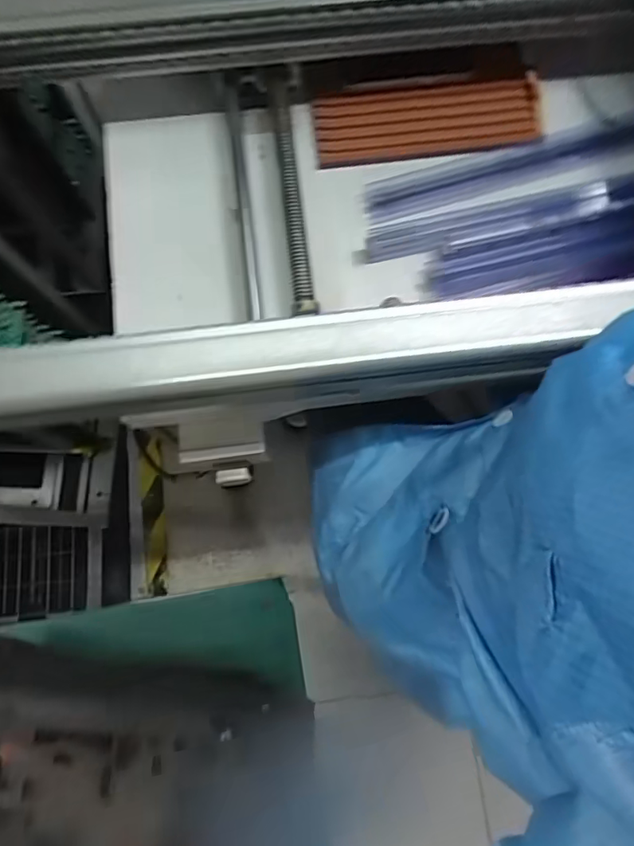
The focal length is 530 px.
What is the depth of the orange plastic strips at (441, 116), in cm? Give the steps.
Endpoints: (315, 133), (540, 109)
Actual size ≈ 23.4 cm
Size in the image = √((540 - 315)² + (133 - 109)²) = 226 px
Depth = focal length × actual size / size in the image = 530 × 23.4 / 226 = 54.9 cm
